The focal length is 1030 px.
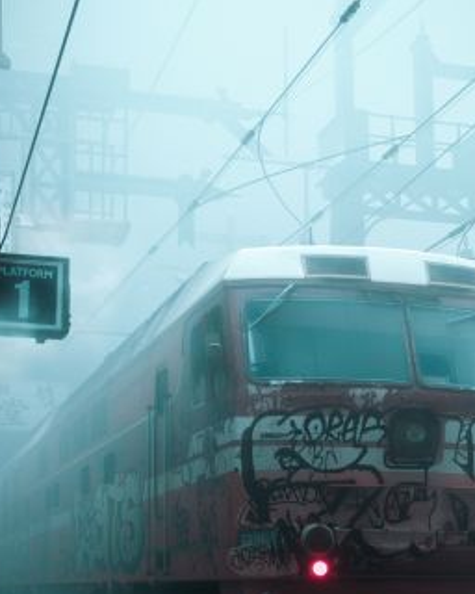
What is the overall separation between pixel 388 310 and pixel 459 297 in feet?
2.53

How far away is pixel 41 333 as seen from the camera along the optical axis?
351 inches

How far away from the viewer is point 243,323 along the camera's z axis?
8.83 metres

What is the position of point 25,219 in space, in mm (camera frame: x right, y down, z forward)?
(-7170, -2557, 35004)

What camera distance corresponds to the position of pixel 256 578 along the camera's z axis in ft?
26.2

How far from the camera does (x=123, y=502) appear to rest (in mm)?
12034

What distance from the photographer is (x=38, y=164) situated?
34904 mm

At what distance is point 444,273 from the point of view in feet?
31.5

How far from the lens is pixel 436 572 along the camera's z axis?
840cm

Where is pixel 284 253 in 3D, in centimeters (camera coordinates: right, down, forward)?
(41, -37, 930)

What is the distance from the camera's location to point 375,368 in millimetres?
8830

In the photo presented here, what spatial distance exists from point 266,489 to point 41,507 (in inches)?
436

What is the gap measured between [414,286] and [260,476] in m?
2.34

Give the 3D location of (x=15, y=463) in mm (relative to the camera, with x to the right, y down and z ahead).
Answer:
(-4998, 3714, 22658)

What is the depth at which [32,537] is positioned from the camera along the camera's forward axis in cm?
1923

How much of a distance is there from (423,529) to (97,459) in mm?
6546
